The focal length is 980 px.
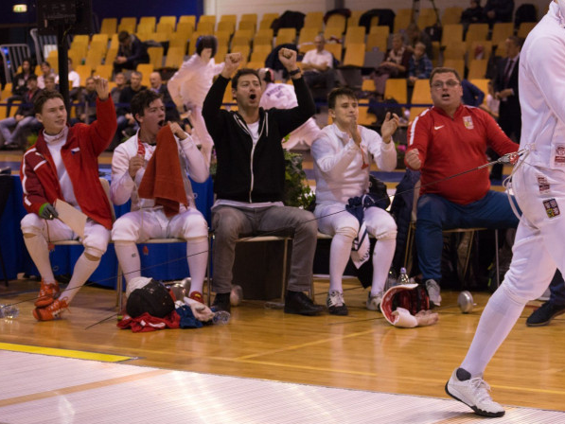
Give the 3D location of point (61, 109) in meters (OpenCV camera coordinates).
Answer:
(-1.28, -0.60, 5.68)

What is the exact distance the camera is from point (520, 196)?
304cm

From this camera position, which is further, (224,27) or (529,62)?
(224,27)

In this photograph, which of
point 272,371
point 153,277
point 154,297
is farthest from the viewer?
point 153,277

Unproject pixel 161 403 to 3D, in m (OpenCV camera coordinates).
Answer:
(-0.42, 0.66, 3.35)

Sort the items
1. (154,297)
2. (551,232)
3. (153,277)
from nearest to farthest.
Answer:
(551,232)
(154,297)
(153,277)

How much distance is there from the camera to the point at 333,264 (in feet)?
17.7

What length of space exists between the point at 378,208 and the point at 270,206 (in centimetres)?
62

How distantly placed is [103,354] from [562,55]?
7.95 feet

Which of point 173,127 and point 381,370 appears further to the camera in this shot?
point 173,127

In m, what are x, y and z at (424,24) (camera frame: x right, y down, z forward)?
(2.04, -2.70, 14.01)

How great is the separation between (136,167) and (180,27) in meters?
11.2

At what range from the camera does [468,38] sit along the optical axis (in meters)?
13.0

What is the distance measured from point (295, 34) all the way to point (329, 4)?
4.71ft

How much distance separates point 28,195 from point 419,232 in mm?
2210

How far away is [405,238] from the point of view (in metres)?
5.69

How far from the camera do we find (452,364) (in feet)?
13.2

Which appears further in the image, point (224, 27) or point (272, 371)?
point (224, 27)

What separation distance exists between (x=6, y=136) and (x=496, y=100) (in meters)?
7.16

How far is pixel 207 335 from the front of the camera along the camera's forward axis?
15.7 ft

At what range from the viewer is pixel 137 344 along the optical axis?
4562 mm

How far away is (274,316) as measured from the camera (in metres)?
5.34

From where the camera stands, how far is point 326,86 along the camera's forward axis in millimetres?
12173
